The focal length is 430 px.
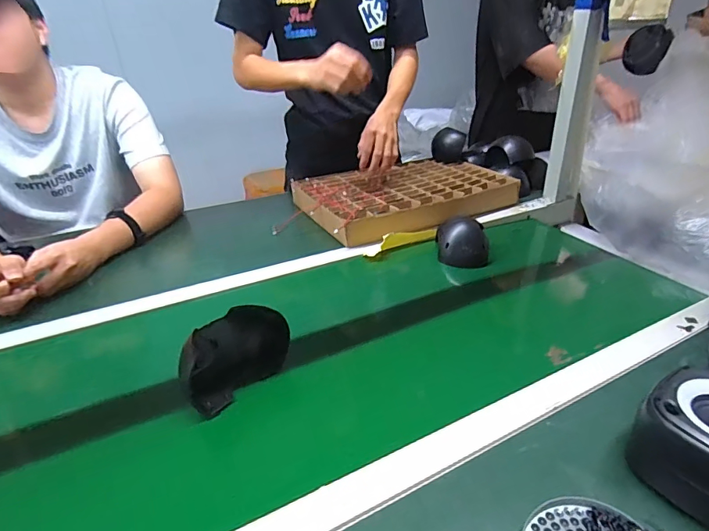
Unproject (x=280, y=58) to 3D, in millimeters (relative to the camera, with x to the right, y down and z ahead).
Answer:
(-176, -501, 1067)

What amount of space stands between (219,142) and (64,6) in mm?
743

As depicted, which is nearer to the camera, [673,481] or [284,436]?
[673,481]

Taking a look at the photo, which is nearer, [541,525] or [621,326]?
[541,525]

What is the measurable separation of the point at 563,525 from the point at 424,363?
0.803m

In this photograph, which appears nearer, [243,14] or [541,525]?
[541,525]

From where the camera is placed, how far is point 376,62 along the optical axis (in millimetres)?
1012

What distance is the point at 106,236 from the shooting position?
79.5cm

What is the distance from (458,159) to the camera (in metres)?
1.133

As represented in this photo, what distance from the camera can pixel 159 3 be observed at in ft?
5.982

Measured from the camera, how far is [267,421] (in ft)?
3.521

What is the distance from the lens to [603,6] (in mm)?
764

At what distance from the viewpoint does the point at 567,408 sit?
0.465 meters

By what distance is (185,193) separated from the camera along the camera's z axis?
2271mm

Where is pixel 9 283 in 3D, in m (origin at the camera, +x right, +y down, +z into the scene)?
(-0.485, 0.025, 0.651)

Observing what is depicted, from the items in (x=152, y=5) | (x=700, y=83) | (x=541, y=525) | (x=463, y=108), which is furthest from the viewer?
(x=463, y=108)

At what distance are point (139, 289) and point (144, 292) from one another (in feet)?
0.048

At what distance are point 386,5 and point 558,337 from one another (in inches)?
35.15

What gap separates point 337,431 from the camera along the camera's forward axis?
113.5 centimetres

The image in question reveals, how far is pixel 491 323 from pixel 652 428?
71.0 centimetres

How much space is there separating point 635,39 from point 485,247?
90.0cm

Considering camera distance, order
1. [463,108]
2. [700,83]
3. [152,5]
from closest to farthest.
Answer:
[700,83] → [152,5] → [463,108]

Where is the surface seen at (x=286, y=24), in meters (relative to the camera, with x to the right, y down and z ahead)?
(-0.144, -0.520, 0.949)
